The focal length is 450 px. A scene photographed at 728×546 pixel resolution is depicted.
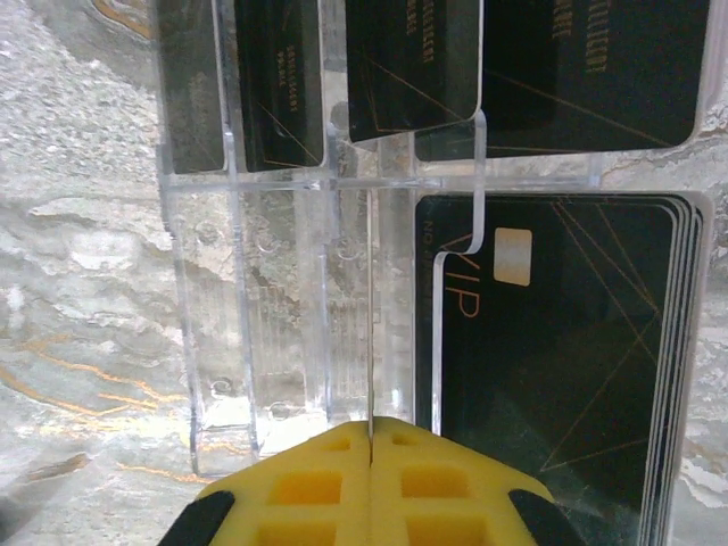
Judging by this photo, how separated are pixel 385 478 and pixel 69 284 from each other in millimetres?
151

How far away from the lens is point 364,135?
0.104 meters

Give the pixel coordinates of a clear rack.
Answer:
[284, 341]

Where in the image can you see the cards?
(557, 364)

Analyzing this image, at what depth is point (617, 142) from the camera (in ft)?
0.226

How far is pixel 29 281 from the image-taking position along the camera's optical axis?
0.162 m

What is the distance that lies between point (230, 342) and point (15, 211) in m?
0.089

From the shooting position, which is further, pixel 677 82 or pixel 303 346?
pixel 303 346

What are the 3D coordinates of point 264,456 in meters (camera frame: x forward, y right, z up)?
(0.188, -0.043, -0.078)

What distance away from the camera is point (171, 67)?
14.7 cm

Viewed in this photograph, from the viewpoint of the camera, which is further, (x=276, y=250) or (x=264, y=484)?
(x=276, y=250)

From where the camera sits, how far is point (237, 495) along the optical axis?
0.207 ft

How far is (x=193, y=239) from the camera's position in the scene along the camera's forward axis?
0.167 m

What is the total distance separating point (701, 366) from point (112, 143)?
27.1 centimetres

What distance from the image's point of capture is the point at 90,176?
0.158 metres

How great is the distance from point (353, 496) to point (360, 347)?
0.122m

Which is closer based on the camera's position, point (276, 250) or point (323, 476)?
point (323, 476)

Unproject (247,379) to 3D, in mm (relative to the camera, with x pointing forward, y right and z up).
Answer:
(180, -48, -43)

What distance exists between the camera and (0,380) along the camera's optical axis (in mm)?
168
